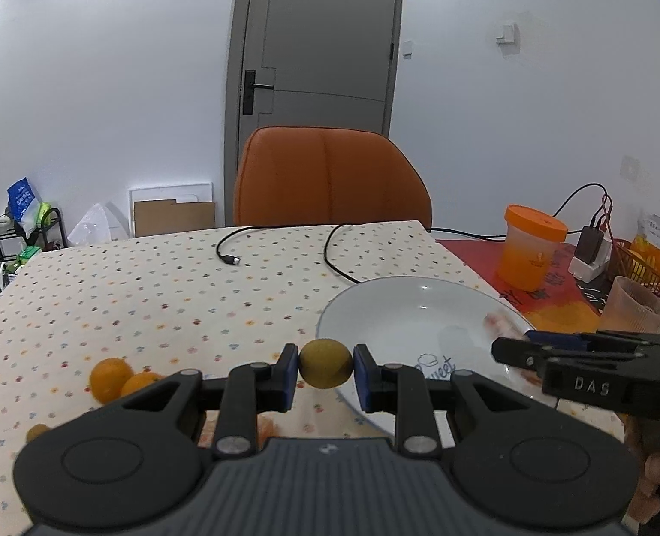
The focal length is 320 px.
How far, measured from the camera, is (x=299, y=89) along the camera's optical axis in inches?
57.34

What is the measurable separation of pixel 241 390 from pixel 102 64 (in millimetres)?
1848

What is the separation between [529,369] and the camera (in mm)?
154

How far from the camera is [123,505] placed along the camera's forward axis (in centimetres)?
3.4

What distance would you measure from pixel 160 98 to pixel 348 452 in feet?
5.677

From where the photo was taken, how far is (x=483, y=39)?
873 mm

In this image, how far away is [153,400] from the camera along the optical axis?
77 millimetres

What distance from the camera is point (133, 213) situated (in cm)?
144.1

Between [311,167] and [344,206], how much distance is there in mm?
123

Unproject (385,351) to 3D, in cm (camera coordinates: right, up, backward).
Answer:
(4.8, -7.3, -26.9)

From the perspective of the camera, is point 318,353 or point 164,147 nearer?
point 318,353

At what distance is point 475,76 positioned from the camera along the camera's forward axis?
977 mm

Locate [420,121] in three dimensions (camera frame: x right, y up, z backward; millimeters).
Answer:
(439, 711, -1393)

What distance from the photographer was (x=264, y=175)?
57.6 centimetres

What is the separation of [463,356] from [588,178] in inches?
29.78

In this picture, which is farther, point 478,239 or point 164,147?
point 164,147

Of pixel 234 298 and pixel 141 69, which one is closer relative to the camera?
pixel 234 298

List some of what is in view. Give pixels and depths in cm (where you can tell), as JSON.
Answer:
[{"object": "small round yellow-green fruit", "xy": [326, 364], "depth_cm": 14.1}, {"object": "small brownish fruit", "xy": [37, 432]}, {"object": "white plate", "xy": [400, 307], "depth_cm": 30.8}, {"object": "dotted tablecloth", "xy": [138, 290], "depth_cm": 32.0}]
